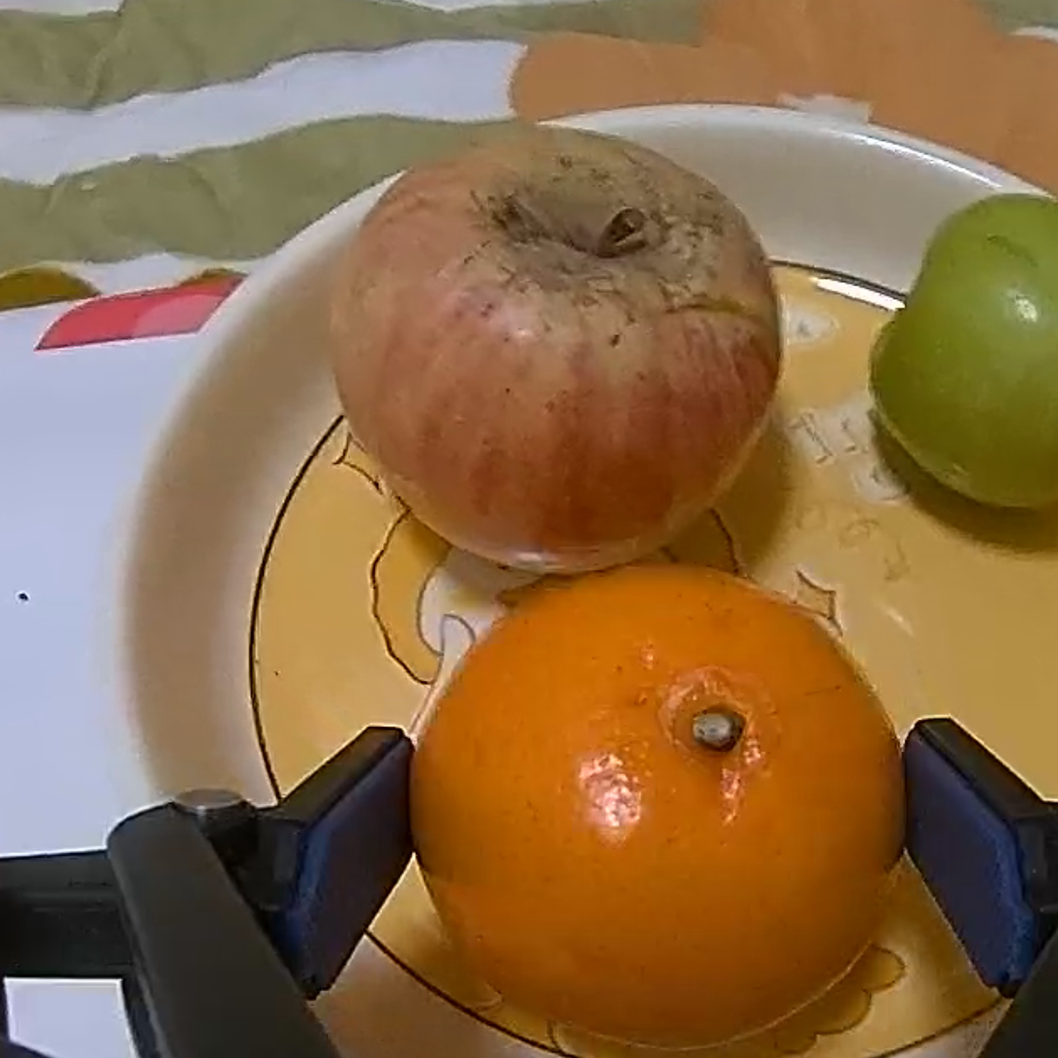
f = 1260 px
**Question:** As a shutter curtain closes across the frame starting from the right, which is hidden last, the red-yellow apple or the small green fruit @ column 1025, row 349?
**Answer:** the red-yellow apple

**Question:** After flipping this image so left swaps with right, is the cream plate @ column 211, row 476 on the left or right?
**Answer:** right

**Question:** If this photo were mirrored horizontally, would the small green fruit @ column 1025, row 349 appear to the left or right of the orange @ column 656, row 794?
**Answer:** left

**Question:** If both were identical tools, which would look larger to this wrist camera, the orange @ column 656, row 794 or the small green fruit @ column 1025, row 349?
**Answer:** the orange

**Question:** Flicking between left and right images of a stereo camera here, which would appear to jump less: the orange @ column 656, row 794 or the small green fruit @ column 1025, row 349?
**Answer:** the small green fruit

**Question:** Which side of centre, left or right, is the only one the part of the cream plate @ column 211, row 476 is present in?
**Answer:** left

